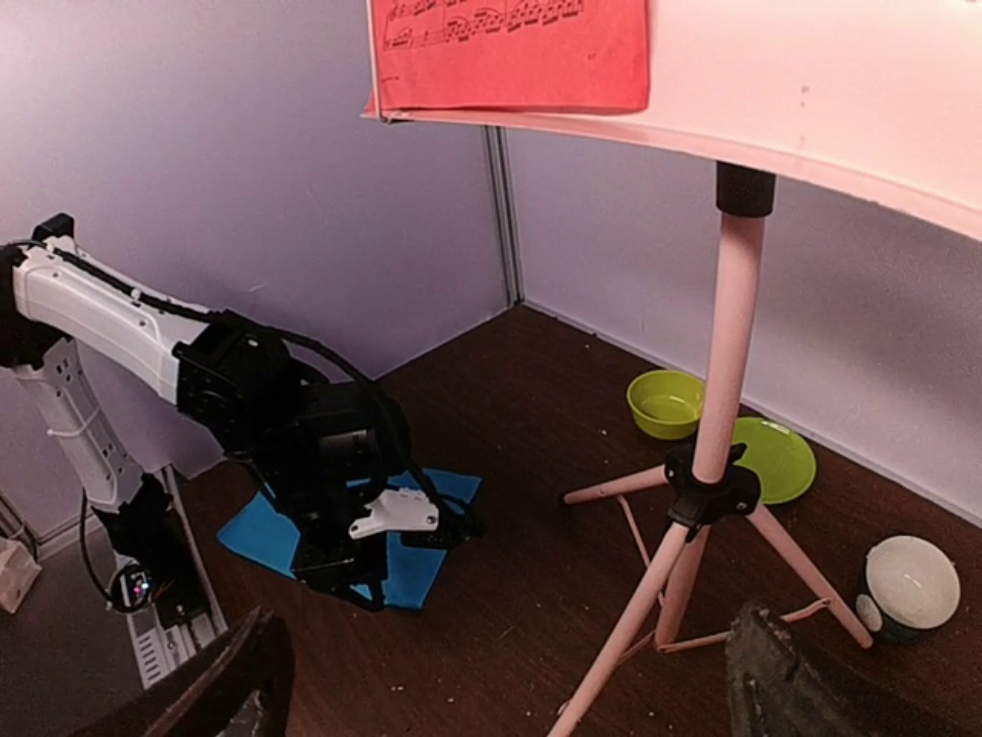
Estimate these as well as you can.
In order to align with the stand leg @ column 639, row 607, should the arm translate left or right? Right
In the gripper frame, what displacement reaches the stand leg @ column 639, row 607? Right: 7.9 cm, down: 15.1 cm, forward: 13.1 cm
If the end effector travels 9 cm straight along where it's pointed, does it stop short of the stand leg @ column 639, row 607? Yes
